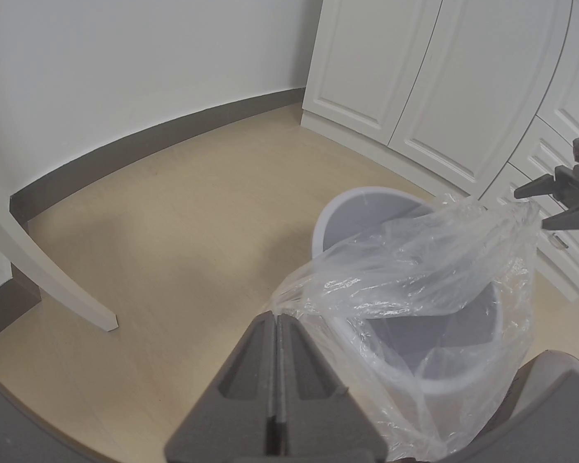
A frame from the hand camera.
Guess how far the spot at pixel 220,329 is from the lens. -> Somewhere near 34.1 centimeters.
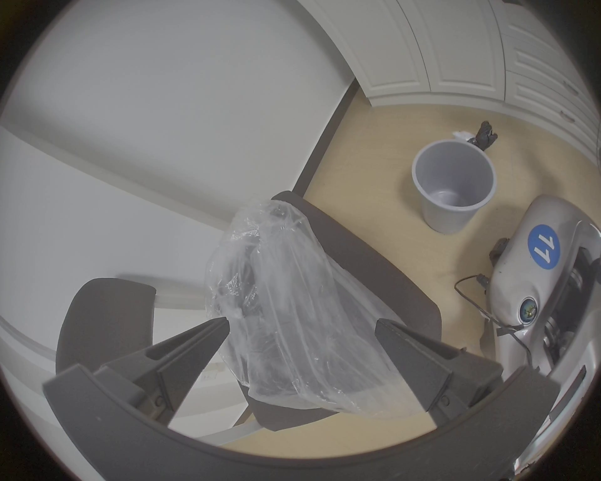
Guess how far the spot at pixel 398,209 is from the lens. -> Somewhere near 59.0 centimeters.
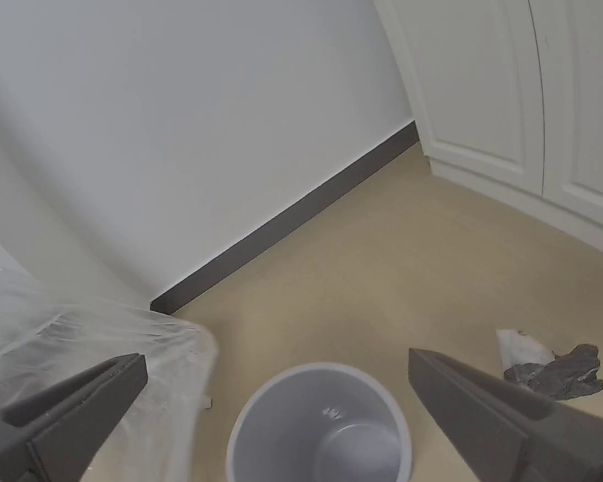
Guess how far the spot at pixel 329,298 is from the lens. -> Somewhere near 75.9 centimeters.
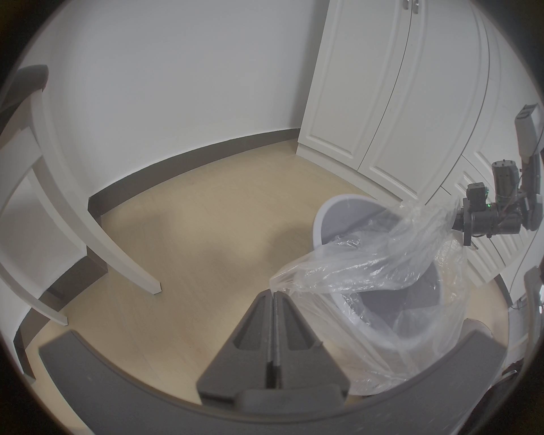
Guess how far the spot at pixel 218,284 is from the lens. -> Somewhere near 32.4 centimeters.
